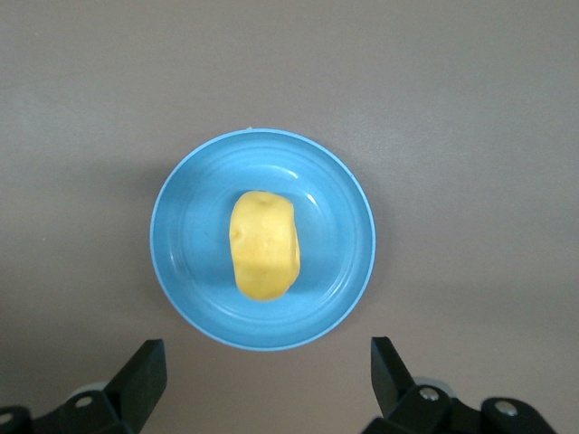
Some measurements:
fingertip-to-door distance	Door not visible.
three-part fingertip move to the plate located at (x=181, y=262)	Left by 8.9cm, up by 0.1cm and forward by 16.0cm.
pixel of the potato	(x=263, y=244)
